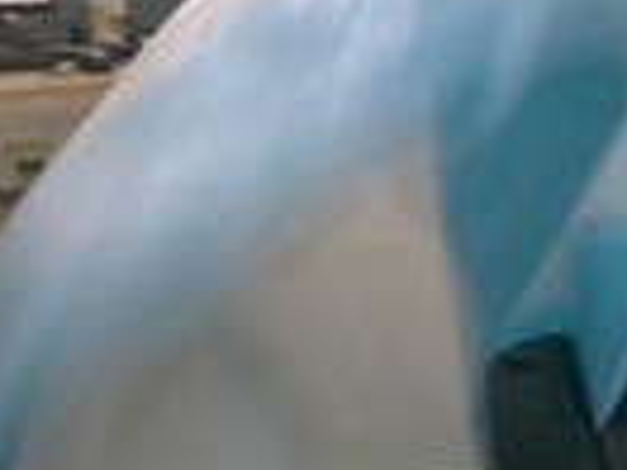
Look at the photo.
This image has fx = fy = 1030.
### In this image, which is closer: the spot at pixel [558, 211] or the spot at pixel [83, 168]?
spot at pixel [558, 211]

### What's the depth to the bag at [334, 272]? (Unit: centimeters) Just the number.
14.7

### I'd like to know the distance between the spot at pixel [83, 168] and the bag at [334, 272]. (Unit: centimeters) Just the number.
4.7

### I need to know if the spot at pixel [16, 287] is closer than 6 cm to the camera.
nope

### Estimate the distance between the camera and the spot at pixel [586, 130]. (Unit: centimeters) Just the number.
15.2

### What distance is the spot at pixel [130, 329] from the camera at? (Unit: centimeters) Just the number.
14.1

### Seen from the camera, which is farther off, the spot at pixel [173, 173] or the spot at pixel [216, 458]?
spot at pixel [173, 173]

